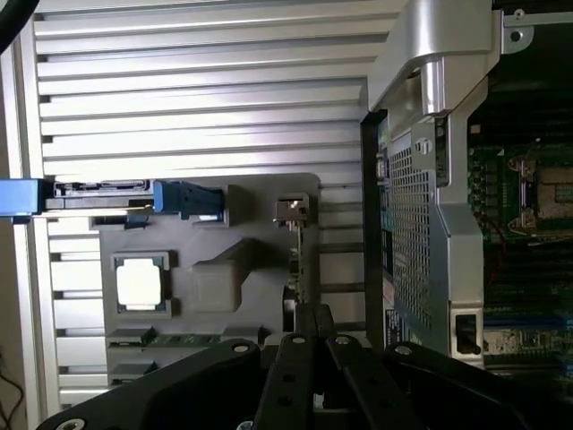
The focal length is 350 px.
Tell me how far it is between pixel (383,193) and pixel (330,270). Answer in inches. 3.7 in.
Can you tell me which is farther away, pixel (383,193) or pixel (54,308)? Pixel (54,308).
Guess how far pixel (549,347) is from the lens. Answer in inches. 12.6 in.
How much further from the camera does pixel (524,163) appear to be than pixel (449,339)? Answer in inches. 5.2 in.
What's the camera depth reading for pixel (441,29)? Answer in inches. 6.6 in.
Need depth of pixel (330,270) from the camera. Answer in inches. 13.7 in.
